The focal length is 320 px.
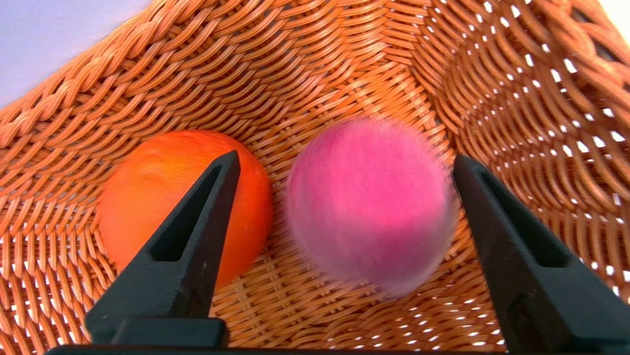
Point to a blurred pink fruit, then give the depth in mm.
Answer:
(369, 206), 120 mm

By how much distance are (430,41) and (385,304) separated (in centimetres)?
13.4

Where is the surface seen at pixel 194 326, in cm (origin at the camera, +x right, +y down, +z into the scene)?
(-2.4, 2.8, 6.1)

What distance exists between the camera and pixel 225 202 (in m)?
0.11

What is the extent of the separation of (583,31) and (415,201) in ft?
0.23

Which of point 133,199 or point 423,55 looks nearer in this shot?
point 133,199

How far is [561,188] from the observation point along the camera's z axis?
119 millimetres

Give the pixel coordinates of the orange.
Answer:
(167, 192)

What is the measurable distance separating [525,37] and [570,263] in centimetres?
7.4

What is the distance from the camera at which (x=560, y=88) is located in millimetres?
103

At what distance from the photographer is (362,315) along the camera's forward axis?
0.568 feet

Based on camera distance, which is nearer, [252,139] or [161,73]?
[161,73]

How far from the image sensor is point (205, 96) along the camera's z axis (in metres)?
0.16

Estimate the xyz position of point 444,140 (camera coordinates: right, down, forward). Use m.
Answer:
(0.067, -0.020, 0.168)

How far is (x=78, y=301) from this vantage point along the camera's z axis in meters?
0.18

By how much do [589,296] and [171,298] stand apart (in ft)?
0.30

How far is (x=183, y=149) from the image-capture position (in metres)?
0.13

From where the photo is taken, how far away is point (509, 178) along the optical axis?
0.14 m

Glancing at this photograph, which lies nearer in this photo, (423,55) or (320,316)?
(423,55)
